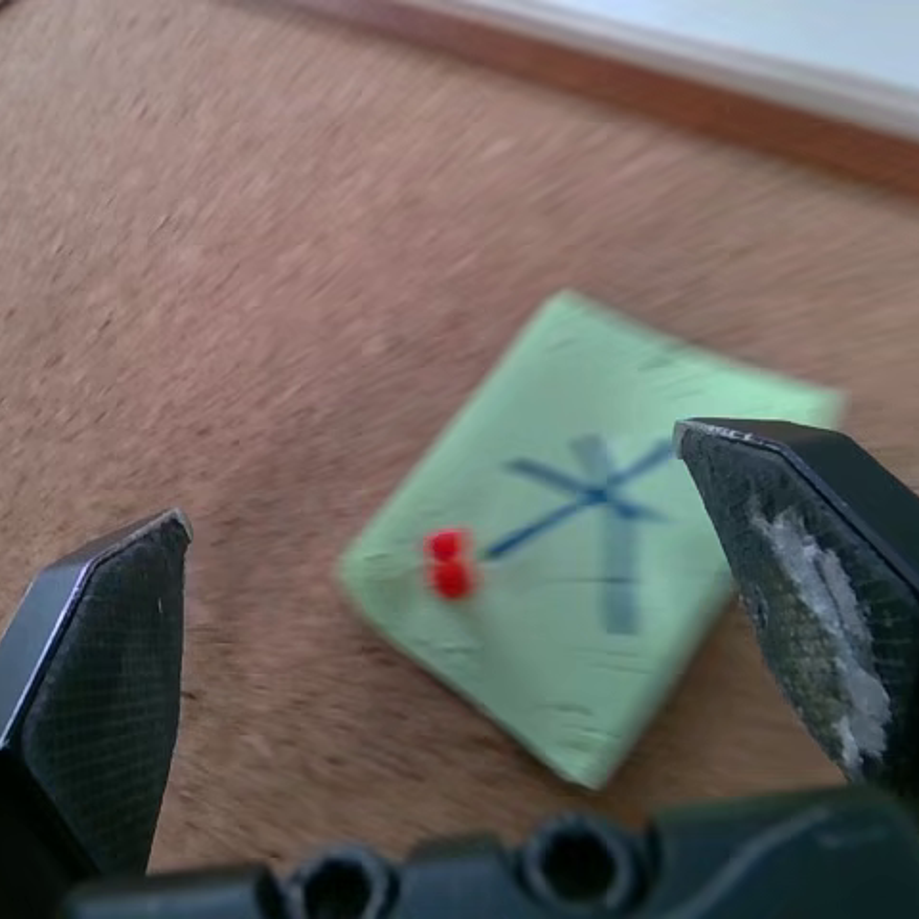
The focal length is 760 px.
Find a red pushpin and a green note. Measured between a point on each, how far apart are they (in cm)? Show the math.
Red pushpin: at (447, 571), depth ≈ 12.9 cm
Green note: at (592, 573), depth ≈ 12.6 cm
Gap across the image ≈ 2.4 cm
Depth gap = 12.9 - 12.6 = 0.3 cm
Straight-line distance = √(gap across the image² + depth gap²) = √(2.4² + 0.3²) = 2.4 cm
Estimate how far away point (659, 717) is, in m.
0.114
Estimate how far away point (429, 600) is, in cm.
12.9
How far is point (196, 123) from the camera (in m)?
0.202
